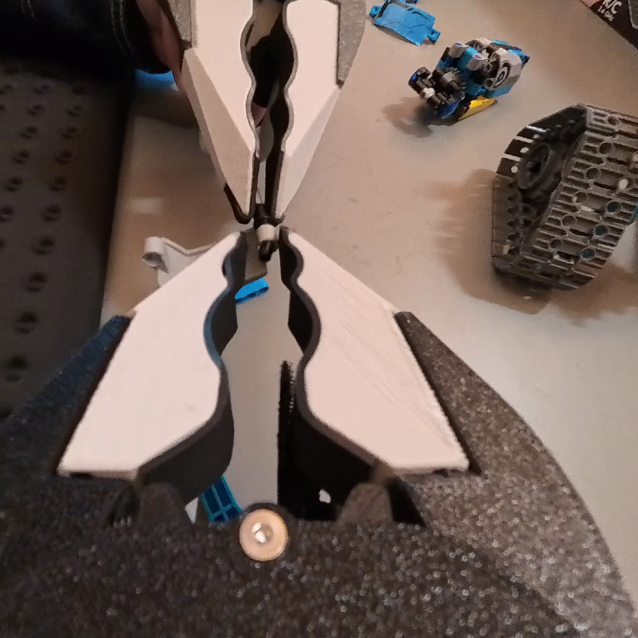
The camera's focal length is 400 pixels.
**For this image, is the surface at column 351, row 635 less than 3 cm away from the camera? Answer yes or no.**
No.

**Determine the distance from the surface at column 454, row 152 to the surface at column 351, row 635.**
About 31.9 cm.

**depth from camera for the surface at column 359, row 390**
About 8.0 cm.

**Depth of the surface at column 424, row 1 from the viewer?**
About 40.9 cm.

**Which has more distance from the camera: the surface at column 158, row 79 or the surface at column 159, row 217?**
The surface at column 158, row 79.

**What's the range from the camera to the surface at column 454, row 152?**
About 30.6 cm.

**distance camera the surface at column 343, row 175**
About 27.5 cm.

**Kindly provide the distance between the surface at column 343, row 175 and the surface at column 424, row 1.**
About 28.7 cm.

